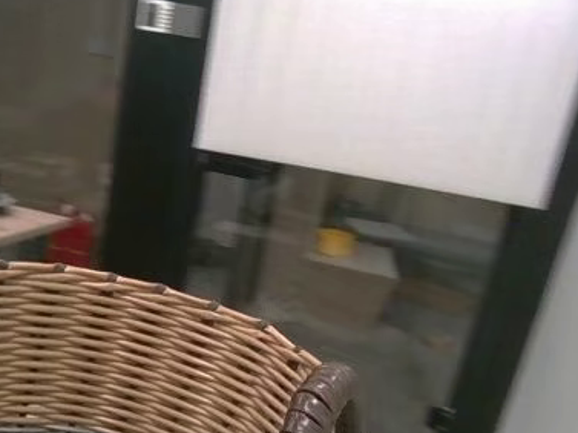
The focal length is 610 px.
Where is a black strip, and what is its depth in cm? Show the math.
Position in the image: (534, 231)
Edges: (512, 209), (564, 228)
Size in pixels = sqrt((564 - 512)**2 + (228 - 209)**2) = 55 px
Physical size ~ 13.6 cm
Depth = focal length * physical size / size in pixels = 610 * 13.6 / 55 = 150.8 cm
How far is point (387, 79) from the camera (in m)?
1.62
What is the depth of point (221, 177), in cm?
190.4
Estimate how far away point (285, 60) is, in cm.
170.6
